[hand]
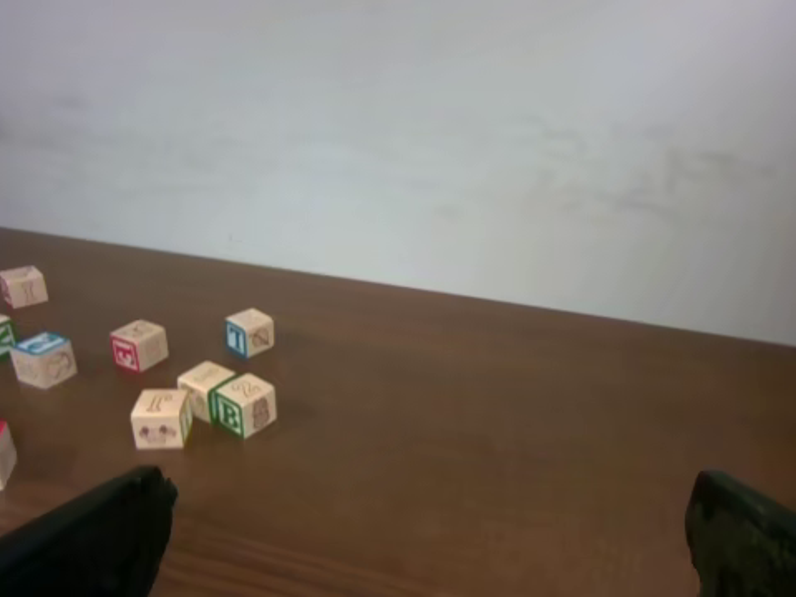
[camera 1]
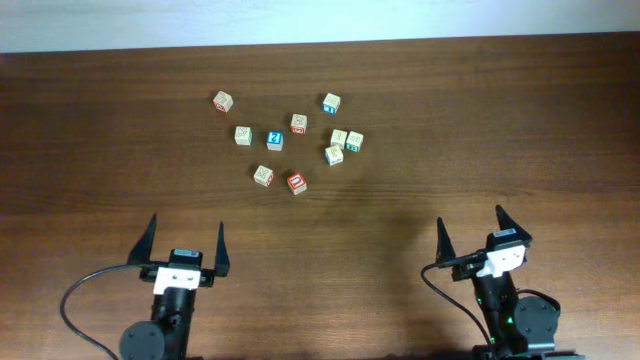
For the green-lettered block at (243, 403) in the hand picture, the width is 5.1 cm.
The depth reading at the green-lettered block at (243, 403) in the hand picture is 37.7 cm.
